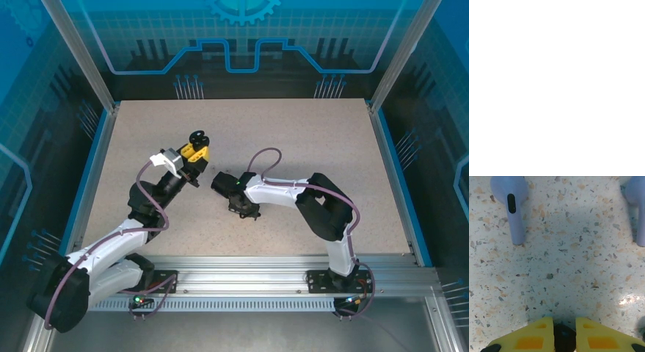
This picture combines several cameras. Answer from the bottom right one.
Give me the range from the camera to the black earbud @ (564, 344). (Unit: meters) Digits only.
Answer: 0.088
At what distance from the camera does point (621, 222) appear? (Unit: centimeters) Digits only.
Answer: 8.1
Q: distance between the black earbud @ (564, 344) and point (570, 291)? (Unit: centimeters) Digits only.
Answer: 2.8
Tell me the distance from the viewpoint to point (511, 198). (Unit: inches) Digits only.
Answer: 2.7
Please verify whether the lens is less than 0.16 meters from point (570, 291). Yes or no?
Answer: yes
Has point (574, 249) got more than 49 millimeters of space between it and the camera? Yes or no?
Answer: yes
